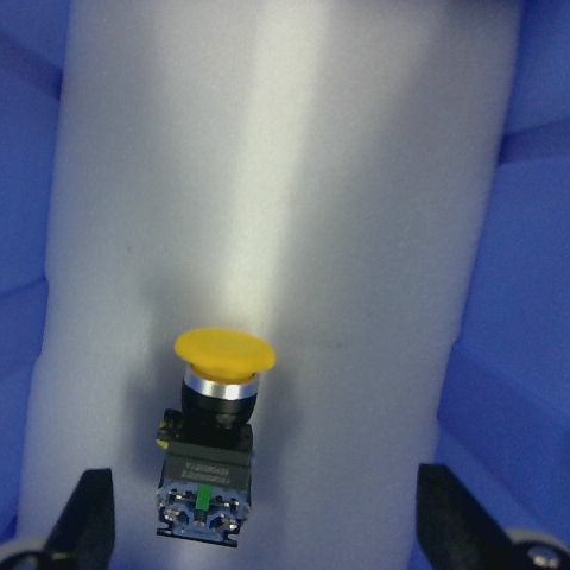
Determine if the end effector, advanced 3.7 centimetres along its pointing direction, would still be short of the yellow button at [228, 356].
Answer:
Yes.
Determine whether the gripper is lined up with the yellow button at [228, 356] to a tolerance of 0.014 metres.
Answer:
No.
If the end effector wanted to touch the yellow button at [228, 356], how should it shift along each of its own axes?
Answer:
Left by 0.9 centimetres, then up by 2.3 centimetres, then forward by 6.1 centimetres.
